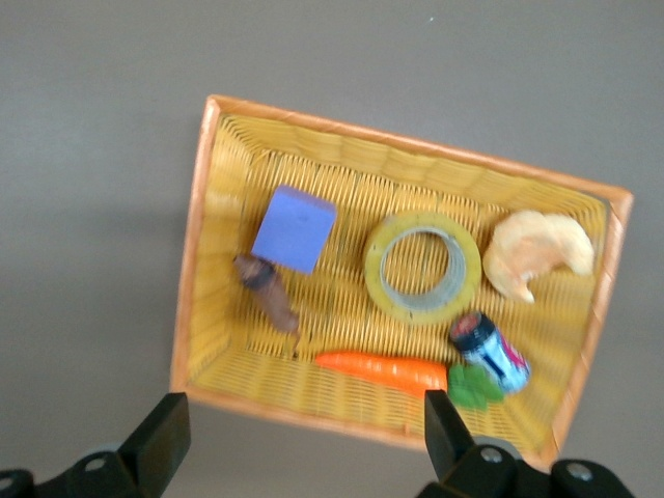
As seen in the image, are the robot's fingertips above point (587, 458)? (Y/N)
Y
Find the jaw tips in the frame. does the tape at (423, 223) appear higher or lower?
higher
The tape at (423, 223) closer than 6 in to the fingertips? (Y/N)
N
